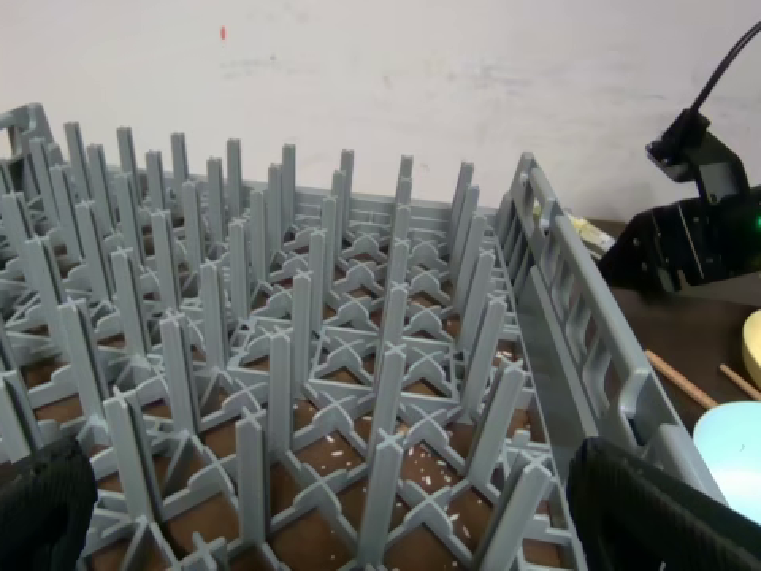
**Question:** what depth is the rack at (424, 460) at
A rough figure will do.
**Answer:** 0.29 meters.

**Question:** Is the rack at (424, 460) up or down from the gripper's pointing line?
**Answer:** Down.

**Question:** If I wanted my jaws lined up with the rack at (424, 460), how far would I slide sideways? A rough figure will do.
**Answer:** Right by 0.06 meters.

